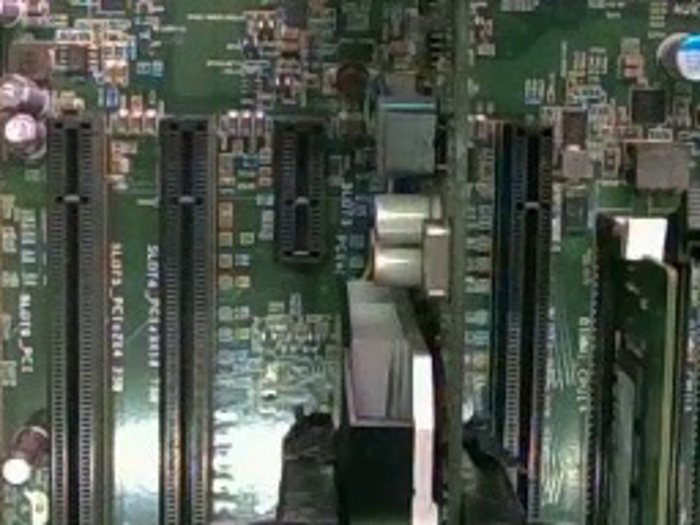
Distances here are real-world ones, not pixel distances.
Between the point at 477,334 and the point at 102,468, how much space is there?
0.075 meters

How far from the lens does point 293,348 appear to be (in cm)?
20.6

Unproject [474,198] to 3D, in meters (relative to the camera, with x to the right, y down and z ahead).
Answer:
(0.023, -0.012, 0.201)

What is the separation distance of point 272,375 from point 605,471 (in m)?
0.066

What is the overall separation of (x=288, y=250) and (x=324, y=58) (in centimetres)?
3.6

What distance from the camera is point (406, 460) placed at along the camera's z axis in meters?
0.136

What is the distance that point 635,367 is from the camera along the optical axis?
0.628 feet

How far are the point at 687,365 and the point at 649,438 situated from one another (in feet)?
0.052

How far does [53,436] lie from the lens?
8.13 inches

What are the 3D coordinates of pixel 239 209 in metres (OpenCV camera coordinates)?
(-0.021, -0.010, 0.202)

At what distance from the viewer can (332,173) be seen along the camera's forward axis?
0.659ft

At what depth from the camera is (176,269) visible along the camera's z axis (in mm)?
203

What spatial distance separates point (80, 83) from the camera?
0.196 m

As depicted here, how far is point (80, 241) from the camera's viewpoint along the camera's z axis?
7.88 inches

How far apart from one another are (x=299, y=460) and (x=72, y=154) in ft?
0.268

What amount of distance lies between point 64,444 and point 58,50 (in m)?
0.074

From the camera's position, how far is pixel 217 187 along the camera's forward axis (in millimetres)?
201

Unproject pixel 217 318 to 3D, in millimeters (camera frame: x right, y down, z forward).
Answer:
(-25, 10, 205)
